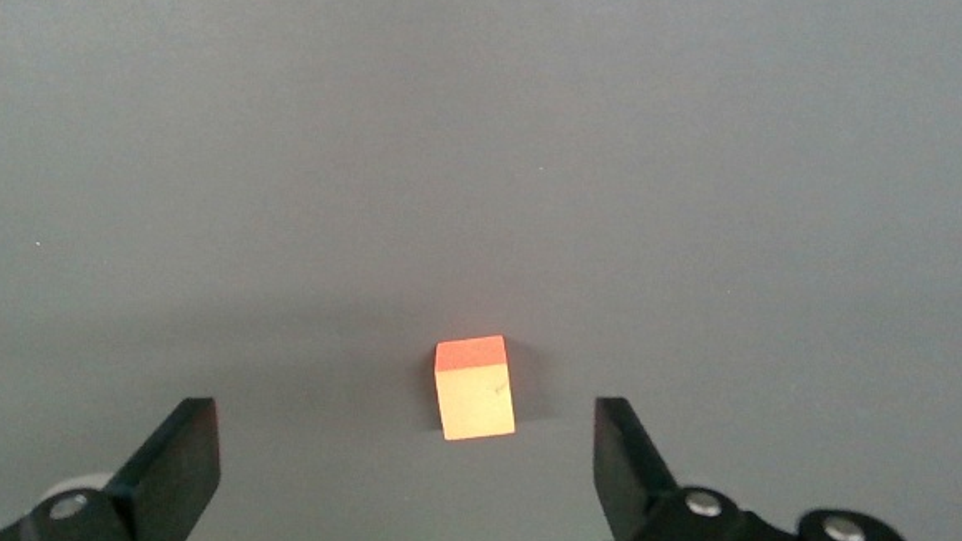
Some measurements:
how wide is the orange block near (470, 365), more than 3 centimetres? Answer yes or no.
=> Yes.
